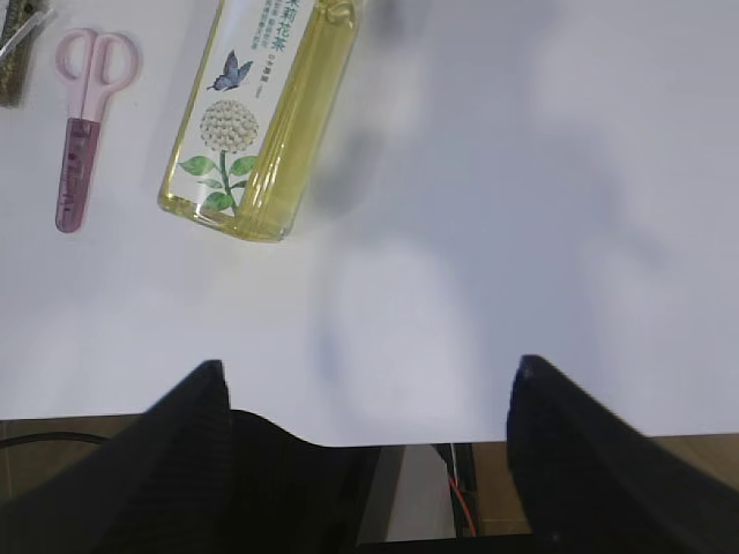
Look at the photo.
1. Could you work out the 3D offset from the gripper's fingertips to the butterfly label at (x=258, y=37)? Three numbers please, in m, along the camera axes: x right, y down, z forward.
(-0.052, -0.128, 0.146)
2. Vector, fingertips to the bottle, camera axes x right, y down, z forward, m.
(-0.044, -0.120, 0.146)
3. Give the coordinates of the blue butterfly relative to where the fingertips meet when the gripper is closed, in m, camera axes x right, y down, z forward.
(-0.063, -0.111, 0.148)
